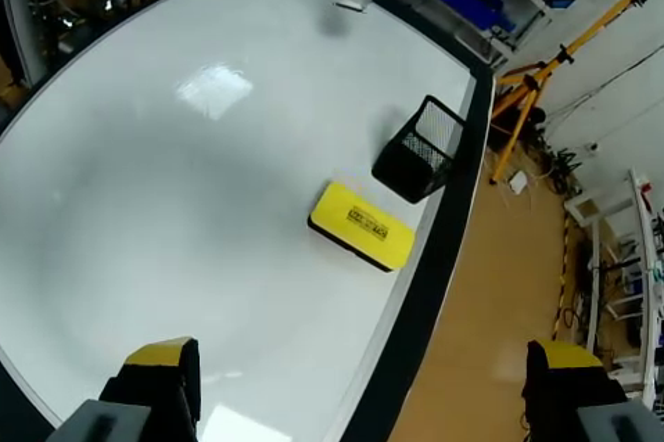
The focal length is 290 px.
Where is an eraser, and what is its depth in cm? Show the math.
Location: (359, 225)
Endpoints: (317, 199), (408, 255)
Size in pixels = √((408 − 317)² + (255 − 199)²) = 107 px
True size ≈ 11.1 cm
Depth = focal length × true size ÷ size in pixels = 290 × 11.1 ÷ 107 = 30.1 cm
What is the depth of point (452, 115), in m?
0.313
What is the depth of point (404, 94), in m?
0.441
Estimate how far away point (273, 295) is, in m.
0.260
